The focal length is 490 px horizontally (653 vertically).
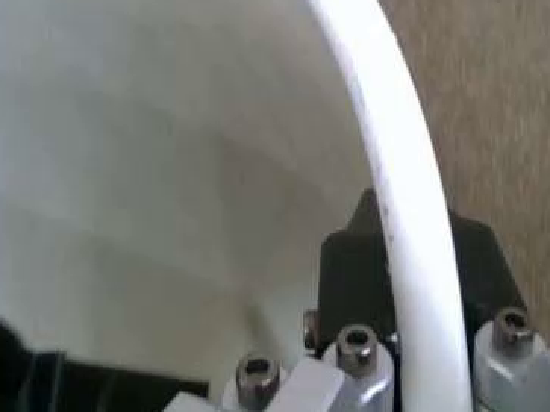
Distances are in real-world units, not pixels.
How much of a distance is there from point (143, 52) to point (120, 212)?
6.6 cm

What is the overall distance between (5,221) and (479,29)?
0.31 meters

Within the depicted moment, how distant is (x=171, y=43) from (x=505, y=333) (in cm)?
14.1

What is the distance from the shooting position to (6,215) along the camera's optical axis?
0.23 meters

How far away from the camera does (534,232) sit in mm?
298

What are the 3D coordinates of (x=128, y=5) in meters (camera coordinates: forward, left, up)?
(0.180, 0.050, 0.052)

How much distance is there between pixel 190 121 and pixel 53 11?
55mm

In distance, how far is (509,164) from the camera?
0.32 meters

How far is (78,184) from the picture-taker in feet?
0.75

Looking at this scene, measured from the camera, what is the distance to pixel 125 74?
7.88 inches

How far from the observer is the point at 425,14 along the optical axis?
0.38 meters

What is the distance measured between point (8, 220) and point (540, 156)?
0.30m

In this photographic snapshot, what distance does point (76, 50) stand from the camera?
196 millimetres

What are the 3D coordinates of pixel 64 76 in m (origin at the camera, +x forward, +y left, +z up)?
(0.203, 0.081, 0.038)

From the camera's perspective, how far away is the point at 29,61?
198mm

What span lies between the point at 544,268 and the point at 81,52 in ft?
0.89

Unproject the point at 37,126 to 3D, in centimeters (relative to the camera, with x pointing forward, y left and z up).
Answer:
(21.3, 9.5, 2.4)

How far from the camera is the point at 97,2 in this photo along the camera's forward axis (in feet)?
0.59
